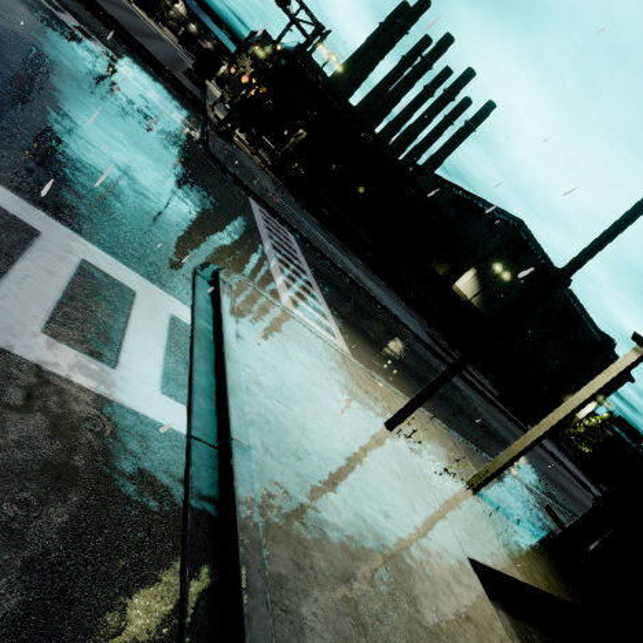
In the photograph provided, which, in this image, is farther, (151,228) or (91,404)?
(151,228)

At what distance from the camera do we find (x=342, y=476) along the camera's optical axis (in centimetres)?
663

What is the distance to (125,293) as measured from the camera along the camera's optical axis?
625 cm

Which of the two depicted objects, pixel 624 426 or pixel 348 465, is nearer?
pixel 348 465

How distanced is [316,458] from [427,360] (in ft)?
64.1

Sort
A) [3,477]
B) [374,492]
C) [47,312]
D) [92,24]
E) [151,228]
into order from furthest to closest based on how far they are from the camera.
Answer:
[92,24], [151,228], [374,492], [47,312], [3,477]

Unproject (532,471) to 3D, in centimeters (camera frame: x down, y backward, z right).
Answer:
(800, -2393, 1133)

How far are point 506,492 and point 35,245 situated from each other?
46.6ft

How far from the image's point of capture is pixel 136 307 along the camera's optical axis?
6216 mm

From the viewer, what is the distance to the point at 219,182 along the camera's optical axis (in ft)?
56.2

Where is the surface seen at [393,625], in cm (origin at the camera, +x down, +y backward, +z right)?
(332, -501, 79)

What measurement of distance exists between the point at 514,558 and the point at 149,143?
14690 mm

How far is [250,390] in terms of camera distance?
251 inches

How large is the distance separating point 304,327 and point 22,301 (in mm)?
6542

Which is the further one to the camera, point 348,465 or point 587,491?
point 587,491

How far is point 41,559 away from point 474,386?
32.4 m

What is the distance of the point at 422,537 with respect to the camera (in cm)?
716

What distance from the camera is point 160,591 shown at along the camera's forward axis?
3.58 meters

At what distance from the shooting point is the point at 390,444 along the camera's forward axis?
9220mm

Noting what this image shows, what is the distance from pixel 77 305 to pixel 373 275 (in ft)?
104

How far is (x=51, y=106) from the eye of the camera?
9.32m

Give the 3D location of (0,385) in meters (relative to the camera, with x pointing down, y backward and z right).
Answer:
(0.53, -3.78, -2.70)

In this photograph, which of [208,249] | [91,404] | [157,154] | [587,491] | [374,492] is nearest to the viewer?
[91,404]
